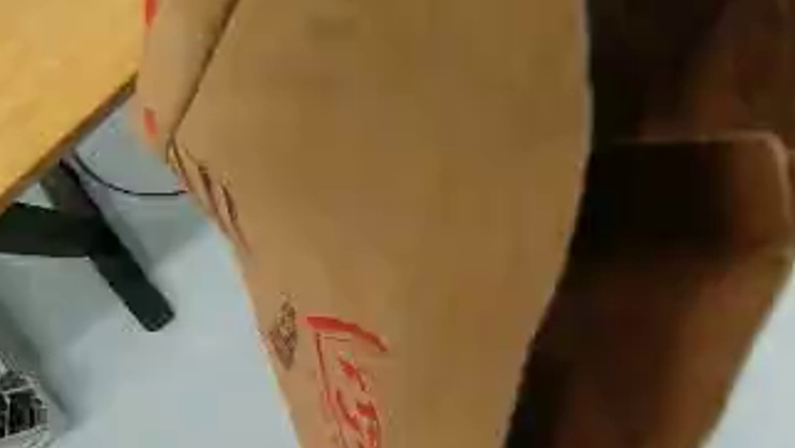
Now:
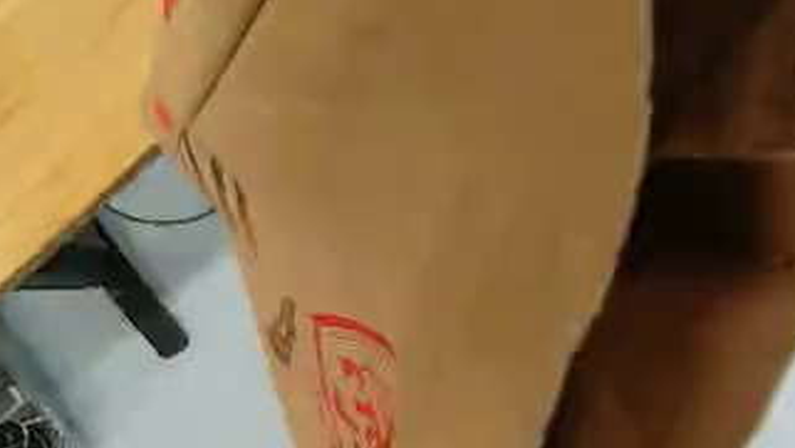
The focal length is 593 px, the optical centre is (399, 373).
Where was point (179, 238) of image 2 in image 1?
[166, 210]
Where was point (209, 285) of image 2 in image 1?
[194, 259]
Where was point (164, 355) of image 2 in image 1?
[149, 326]
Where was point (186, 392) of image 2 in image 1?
[176, 368]
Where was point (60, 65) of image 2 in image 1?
[31, 3]
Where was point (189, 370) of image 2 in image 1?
[178, 346]
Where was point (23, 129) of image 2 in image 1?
out of view
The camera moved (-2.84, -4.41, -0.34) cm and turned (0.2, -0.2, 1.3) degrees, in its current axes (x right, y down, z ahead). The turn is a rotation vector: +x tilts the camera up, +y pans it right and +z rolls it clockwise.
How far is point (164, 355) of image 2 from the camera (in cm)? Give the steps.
Same point in image 1: (149, 326)
Lens distortion: small
Without the rotation = (149, 326) rotated by (-0.2, 0.2, -1.3) degrees = (151, 334)
Shift in y = 334 - 355 = -21 px
Pixels from centre = 334 - 373 = -39 px
Depth = (focal length * move down - pixels from centre * move ahead) / shift = (593 * (-4.41) - (-39) * (-0.34)) / (-21) = (-2615.13 - 13.26) / (-21) = -2628.39 / (-21) = 125.2 cm
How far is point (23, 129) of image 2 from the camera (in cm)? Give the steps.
Same point in image 1: out of view, so can't triangulate
Depth by eye ~ 53.1 cm
